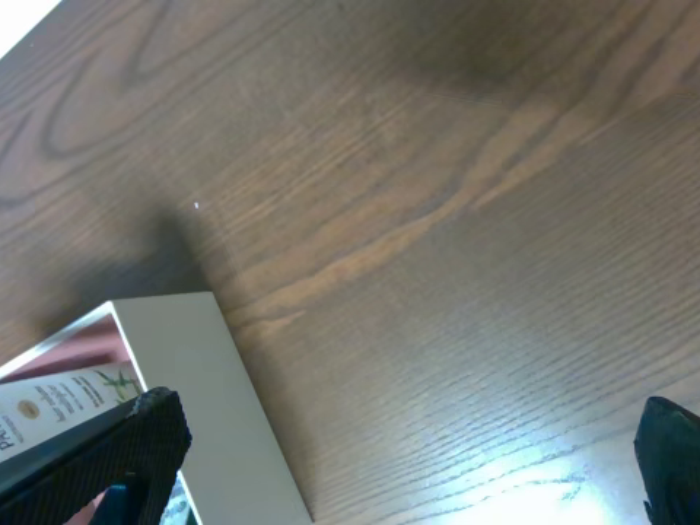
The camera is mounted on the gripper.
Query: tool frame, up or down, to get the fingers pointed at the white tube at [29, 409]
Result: down
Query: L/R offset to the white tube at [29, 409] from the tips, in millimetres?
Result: left: 196 millimetres
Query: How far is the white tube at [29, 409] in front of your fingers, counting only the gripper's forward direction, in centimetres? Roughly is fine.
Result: roughly 12 centimetres
